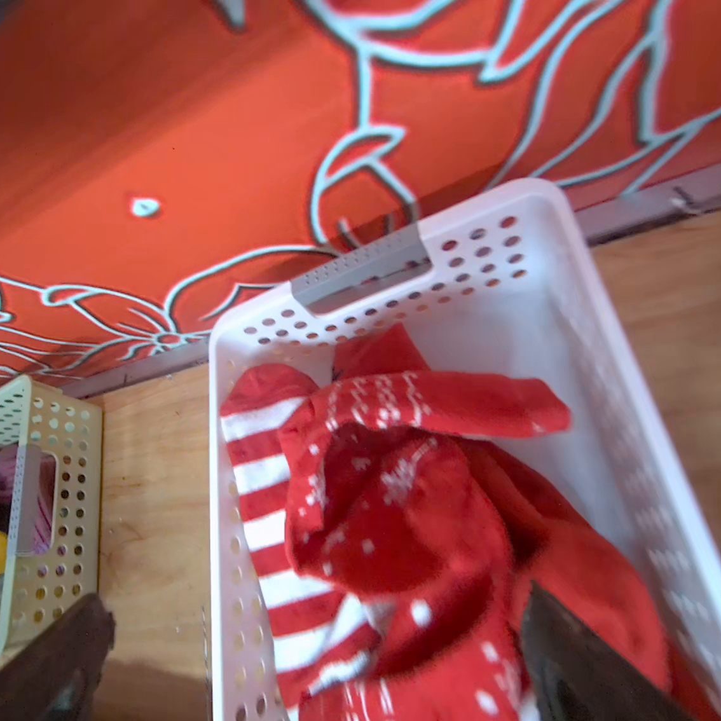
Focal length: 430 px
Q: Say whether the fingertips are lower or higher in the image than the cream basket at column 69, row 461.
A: In the image, the fingertips appear lower than the cream basket at column 69, row 461.
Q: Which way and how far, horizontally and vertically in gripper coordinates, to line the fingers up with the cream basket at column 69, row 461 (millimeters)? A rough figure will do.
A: To center the cream basket at column 69, row 461 on the tool axis, the gripper moves 230 millimetres to the left and 157 millimetres down.
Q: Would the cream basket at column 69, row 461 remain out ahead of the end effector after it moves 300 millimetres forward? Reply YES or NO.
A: NO
